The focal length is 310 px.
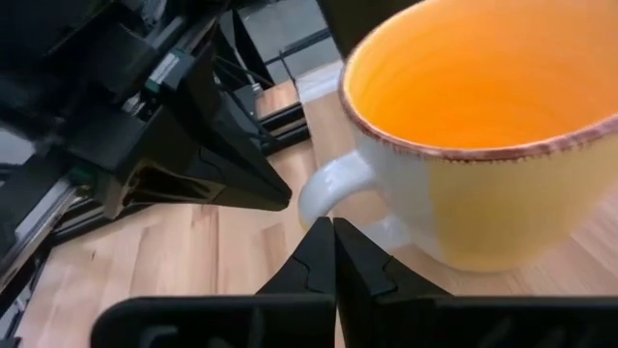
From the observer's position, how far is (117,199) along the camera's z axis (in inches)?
4.40

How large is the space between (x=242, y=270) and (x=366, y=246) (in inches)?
12.90

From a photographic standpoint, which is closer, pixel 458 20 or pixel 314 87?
pixel 458 20

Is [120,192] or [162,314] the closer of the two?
[162,314]

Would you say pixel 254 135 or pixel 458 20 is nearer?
pixel 458 20

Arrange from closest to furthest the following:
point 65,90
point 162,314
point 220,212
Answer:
point 162,314 → point 65,90 → point 220,212

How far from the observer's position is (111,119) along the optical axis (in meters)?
0.107

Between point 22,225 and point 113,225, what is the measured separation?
0.512 m

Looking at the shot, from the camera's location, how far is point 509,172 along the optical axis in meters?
0.079

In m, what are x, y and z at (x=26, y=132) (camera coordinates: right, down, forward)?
(-0.094, -0.015, 0.105)

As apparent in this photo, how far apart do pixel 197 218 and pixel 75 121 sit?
379mm

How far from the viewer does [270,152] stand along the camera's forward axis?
48.9cm

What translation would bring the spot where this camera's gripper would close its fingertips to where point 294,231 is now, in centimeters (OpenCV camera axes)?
(-2.5, 5.0, 28.0)

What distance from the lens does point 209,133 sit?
136 mm

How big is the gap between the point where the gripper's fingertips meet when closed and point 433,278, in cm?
8.0

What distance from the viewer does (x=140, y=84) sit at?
0.116 meters

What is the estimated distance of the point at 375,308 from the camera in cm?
6.1

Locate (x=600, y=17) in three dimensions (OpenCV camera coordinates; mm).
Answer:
(97, -52, 103)

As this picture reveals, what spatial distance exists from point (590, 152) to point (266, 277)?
0.335m

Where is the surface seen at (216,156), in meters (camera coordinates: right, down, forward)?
(-0.038, -0.009, 0.135)

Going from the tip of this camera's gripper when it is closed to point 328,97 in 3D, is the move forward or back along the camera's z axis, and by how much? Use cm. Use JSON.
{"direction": "forward", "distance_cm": 17.9}

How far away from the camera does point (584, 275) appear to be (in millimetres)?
140

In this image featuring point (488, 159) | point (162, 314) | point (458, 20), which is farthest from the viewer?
point (458, 20)

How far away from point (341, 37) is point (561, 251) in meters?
0.172

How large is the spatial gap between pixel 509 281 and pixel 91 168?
183 mm

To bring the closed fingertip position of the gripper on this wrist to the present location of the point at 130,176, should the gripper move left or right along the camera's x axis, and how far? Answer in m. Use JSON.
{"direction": "left", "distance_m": 0.072}

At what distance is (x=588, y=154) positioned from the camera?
73 mm
